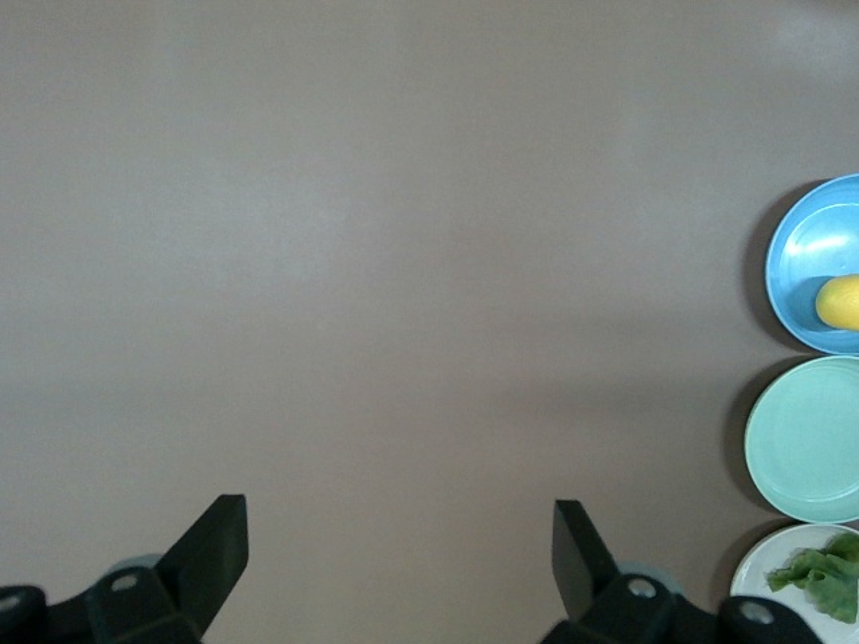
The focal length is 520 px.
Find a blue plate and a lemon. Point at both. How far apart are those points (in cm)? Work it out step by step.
Blue plate: pixel (804, 252), depth ≈ 57.7 cm
Lemon: pixel (839, 301), depth ≈ 54.1 cm
Difference across the image ≈ 5.7 cm
Depth difference = 57.7 − 54.1 = 3.6 cm
Distance = √(difference across the image² + depth difference²) = √(5.7² + 3.6²) = 6.7 cm
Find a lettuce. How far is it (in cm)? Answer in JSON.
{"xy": [820, 570], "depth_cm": 60.3}
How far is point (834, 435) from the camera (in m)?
0.602
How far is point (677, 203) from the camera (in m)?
0.581
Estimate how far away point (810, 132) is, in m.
0.570
